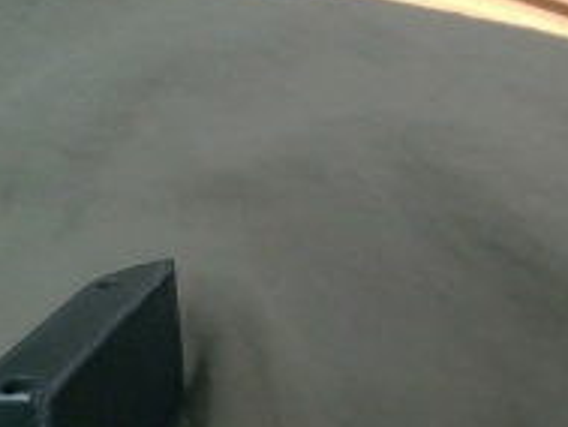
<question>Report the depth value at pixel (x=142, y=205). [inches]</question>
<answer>It's roughly 5.2in from the lens.</answer>
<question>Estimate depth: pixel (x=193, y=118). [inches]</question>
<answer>5.8in or so.</answer>
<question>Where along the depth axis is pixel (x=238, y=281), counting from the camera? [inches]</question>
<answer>It's 4.5in away.</answer>
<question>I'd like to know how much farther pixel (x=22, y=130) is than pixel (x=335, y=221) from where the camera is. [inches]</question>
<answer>That's about 1.4in.</answer>
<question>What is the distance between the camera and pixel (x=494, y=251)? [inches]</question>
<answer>Roughly 4.1in from the viewpoint.</answer>
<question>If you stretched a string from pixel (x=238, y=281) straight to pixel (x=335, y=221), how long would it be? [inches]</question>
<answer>Just about 0.8in.</answer>
